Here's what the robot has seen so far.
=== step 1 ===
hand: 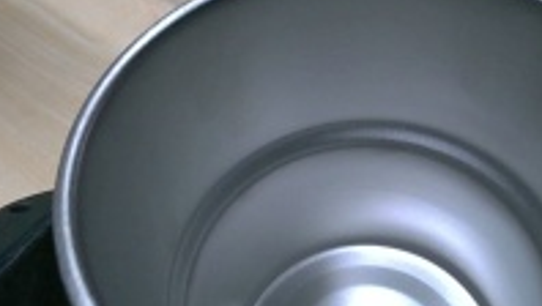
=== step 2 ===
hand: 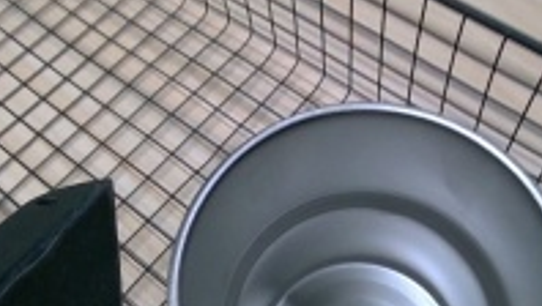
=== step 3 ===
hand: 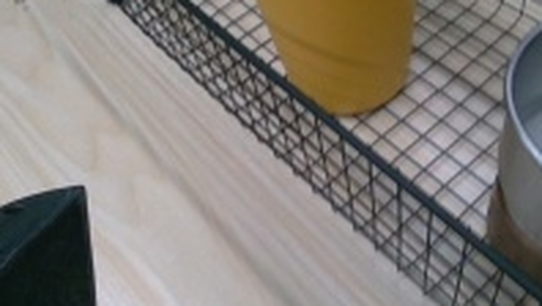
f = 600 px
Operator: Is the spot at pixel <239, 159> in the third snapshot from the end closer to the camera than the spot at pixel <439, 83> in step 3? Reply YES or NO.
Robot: YES.
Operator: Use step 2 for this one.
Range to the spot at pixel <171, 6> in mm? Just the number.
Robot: 272
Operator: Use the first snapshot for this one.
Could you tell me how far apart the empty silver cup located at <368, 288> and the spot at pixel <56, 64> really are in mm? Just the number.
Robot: 148
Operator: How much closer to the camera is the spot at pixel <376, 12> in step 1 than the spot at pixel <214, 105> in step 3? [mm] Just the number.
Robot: 212
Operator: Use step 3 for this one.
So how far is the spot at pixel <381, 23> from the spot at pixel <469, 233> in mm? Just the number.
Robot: 105
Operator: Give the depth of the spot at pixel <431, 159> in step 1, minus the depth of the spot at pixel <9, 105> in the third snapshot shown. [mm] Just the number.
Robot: -221
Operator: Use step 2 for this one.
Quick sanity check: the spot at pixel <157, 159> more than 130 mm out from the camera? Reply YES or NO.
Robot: YES.
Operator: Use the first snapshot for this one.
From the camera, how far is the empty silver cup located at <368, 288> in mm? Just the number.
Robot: 122
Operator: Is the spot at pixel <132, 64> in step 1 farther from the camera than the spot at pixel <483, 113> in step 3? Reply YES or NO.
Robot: NO.
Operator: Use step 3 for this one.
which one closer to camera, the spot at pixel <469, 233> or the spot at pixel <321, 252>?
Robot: spot at pixel <469, 233>
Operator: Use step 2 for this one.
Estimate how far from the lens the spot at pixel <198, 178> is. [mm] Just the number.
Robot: 226
